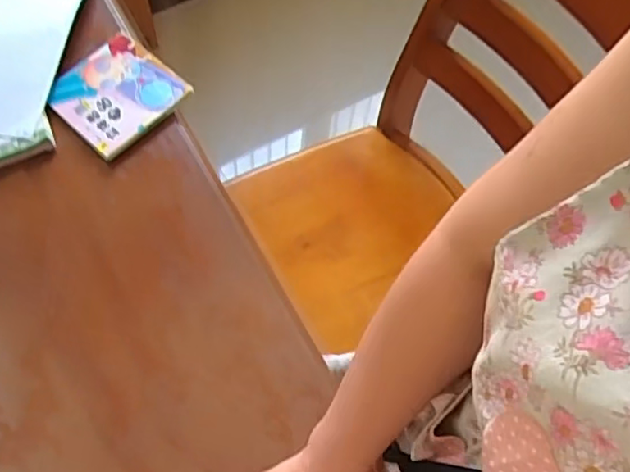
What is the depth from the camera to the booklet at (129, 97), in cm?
68.8
